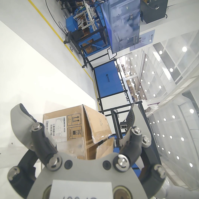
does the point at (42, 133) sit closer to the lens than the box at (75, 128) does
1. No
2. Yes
2
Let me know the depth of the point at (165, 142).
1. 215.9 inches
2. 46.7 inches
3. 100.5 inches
1
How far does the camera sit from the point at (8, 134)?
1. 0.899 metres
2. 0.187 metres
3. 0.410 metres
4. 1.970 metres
2
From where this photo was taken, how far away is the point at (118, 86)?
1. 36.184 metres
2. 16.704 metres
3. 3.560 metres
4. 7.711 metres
3
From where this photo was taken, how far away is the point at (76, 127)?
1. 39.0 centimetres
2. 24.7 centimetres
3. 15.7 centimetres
2
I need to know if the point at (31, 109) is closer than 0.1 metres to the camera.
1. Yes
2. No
2
